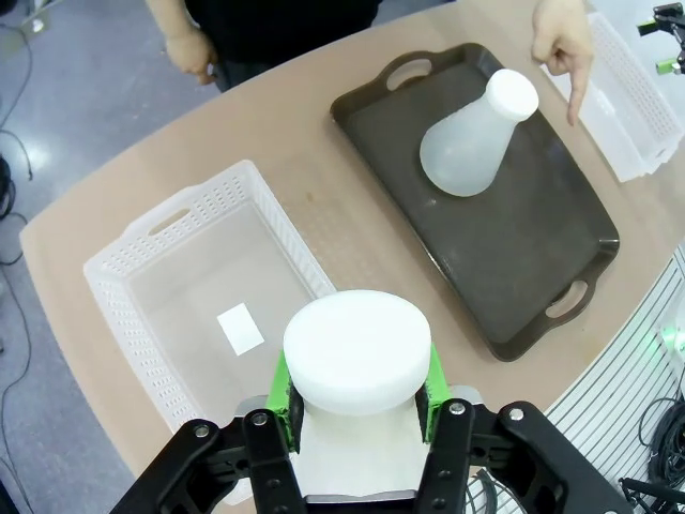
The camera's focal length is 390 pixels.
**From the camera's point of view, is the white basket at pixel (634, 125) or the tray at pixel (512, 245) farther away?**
The white basket is further.

